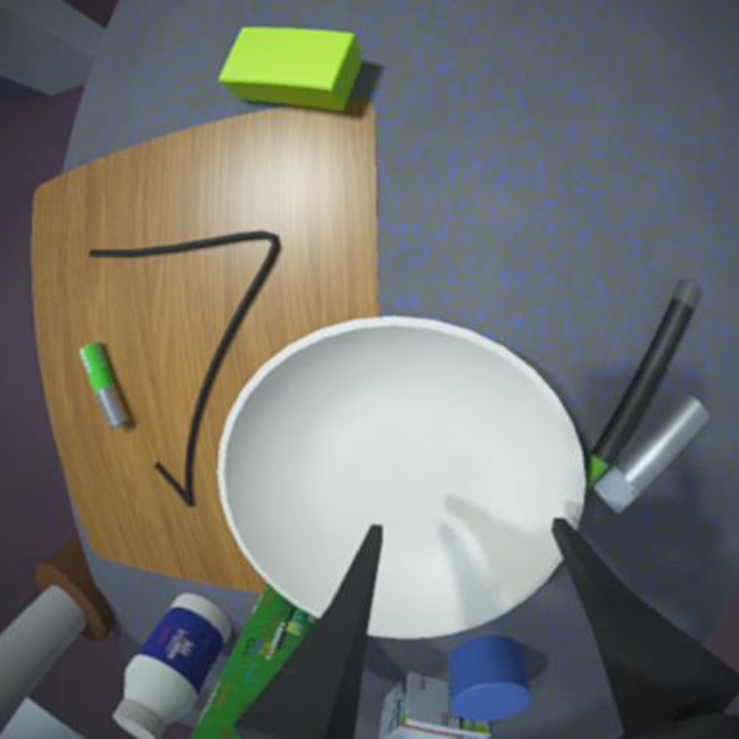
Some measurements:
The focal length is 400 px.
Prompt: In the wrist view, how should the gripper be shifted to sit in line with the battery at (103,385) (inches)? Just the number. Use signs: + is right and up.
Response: (-7.8, 1.6)

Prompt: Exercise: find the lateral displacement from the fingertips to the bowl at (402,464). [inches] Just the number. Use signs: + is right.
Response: -1.1

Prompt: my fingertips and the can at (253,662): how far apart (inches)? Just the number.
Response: 4.8

